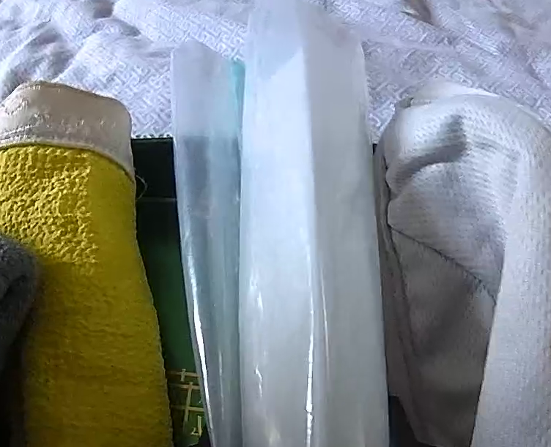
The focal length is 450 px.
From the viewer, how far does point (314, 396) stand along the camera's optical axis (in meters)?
0.086

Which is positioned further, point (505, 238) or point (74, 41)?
point (74, 41)

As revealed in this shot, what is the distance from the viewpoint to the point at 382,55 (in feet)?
0.795

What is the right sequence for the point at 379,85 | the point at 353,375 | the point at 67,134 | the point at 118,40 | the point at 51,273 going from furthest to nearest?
the point at 118,40
the point at 379,85
the point at 67,134
the point at 51,273
the point at 353,375

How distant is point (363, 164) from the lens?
0.403ft

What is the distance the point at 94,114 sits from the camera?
0.140 metres

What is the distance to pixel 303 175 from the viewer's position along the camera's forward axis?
116 millimetres

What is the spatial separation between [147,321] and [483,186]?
0.097 m

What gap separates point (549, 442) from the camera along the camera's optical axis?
70 millimetres

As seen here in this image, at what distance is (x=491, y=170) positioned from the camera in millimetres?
106

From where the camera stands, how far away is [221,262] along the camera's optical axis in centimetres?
11.9

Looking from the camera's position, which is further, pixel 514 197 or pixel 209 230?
pixel 209 230

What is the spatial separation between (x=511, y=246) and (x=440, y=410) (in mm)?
52

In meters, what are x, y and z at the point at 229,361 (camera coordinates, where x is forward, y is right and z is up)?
(0.101, -0.011, -0.031)

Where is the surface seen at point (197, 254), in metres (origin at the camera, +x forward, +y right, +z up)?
(0.121, -0.021, -0.008)

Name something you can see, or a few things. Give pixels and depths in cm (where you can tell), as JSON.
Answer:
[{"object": "clear plastic roll", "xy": [305, 271]}, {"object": "white towel roll", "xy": [504, 305], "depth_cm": 9.0}, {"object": "yellow towel", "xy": [78, 305], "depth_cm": 11.0}]
